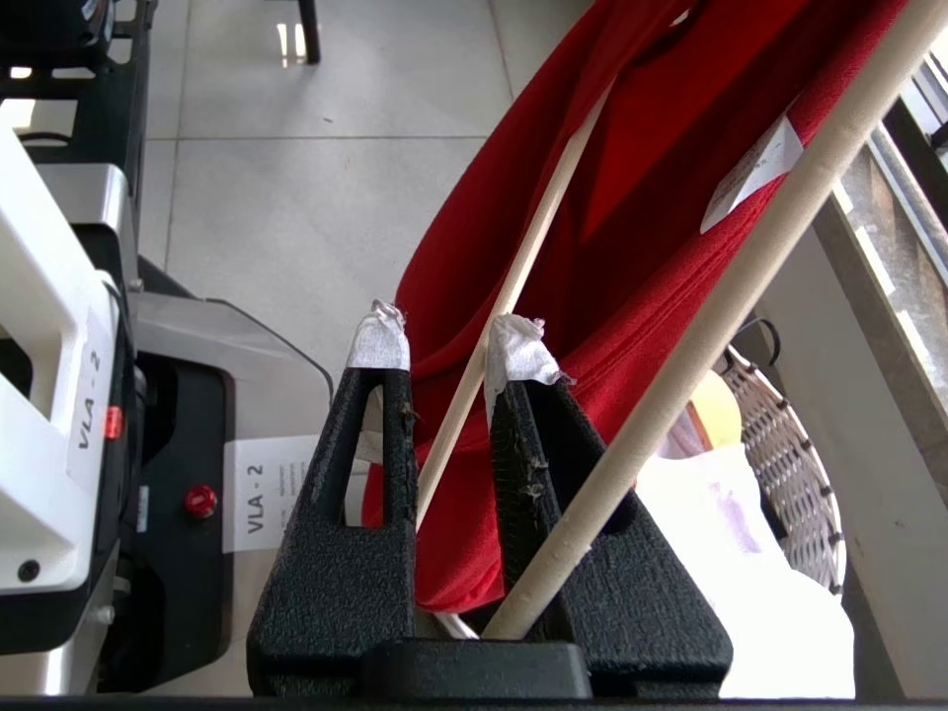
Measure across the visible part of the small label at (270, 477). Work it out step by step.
True span: about 9.9 cm
Edges: (269, 548), (271, 438)
Span in the image = sqrt((271 - 269)^2 + (548 - 438)^2) = 110 px
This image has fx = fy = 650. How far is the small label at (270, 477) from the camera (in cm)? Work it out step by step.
Depth = focal length * true span / span in the image = 650 * 9.9 / 110 = 58.5 cm
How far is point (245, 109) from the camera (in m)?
1.165
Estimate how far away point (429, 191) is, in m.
1.097
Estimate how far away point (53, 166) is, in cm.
44.8
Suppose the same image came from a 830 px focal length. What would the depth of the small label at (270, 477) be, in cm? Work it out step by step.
Depth = focal length * true span / span in the image = 830 * 9.9 / 110 = 74.7 cm
